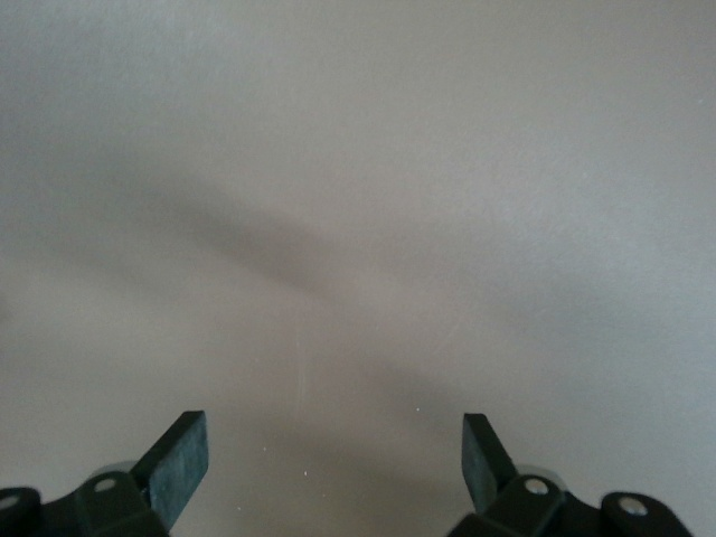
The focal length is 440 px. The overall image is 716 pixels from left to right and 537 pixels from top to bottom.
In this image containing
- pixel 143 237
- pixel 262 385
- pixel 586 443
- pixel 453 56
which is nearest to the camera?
pixel 453 56

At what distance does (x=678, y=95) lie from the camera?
25.1 centimetres

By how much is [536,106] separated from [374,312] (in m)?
0.16

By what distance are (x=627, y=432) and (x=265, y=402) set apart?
0.27 meters

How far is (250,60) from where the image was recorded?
0.24 metres

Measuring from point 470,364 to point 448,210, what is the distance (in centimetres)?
10.7

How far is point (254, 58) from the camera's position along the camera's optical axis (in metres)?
0.24

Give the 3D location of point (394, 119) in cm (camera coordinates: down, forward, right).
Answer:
(-8.9, 24.8, 1.9)

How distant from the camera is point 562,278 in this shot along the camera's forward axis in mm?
281

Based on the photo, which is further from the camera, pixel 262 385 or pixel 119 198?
pixel 262 385

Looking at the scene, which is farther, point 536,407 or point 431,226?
point 536,407

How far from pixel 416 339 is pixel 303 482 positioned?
0.457ft

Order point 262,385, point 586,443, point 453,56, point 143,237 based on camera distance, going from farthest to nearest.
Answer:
point 586,443 → point 262,385 → point 143,237 → point 453,56

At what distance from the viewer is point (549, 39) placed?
0.787ft

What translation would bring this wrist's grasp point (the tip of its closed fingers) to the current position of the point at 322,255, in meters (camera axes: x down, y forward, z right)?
(-0.073, 0.105, -0.014)

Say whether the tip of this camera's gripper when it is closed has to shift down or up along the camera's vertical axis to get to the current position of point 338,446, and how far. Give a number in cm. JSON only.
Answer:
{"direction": "down", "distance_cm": 6.3}

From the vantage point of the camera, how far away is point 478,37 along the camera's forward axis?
0.781 ft

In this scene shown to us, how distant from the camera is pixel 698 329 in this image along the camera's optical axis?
0.974ft

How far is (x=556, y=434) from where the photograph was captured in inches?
12.48

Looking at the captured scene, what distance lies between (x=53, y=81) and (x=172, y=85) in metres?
0.06

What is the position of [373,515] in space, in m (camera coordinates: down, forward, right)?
(0.186, 0.331, 0.009)

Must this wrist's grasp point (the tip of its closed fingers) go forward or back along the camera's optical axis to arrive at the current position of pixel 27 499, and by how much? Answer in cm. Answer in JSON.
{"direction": "back", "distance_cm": 6.1}

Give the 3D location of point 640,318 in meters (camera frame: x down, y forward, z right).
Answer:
(0.031, 0.292, 0.190)

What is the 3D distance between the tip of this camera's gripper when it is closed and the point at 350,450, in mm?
162

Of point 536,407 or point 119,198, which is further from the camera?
point 536,407

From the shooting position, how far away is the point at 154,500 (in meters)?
0.12
